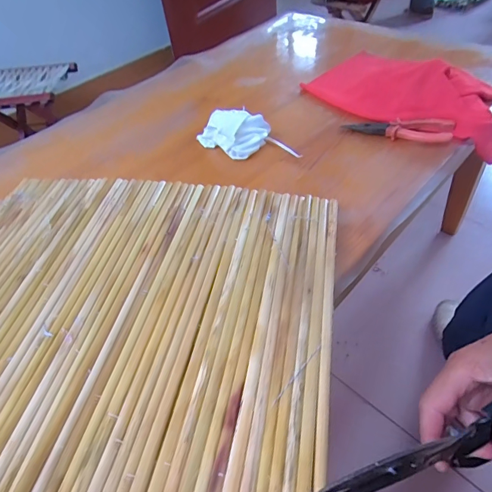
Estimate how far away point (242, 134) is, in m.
0.571
